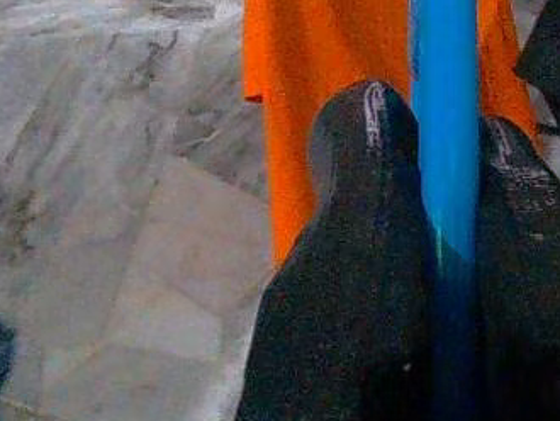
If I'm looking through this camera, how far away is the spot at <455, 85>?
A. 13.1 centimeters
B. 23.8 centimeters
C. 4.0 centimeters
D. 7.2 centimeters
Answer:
D
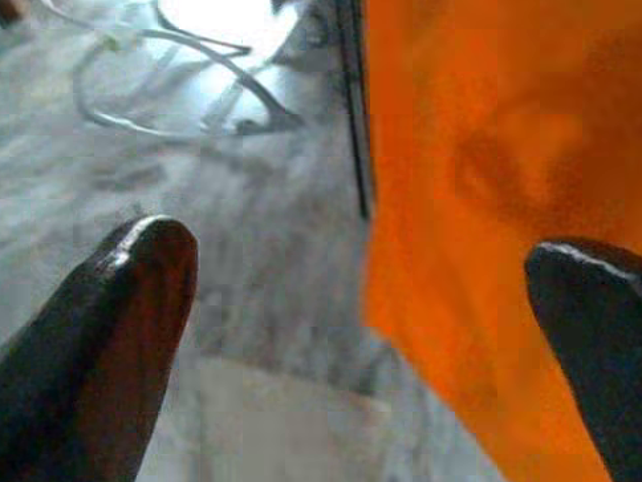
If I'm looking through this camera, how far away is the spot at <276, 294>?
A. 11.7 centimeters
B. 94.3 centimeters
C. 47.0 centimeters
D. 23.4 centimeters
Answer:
B
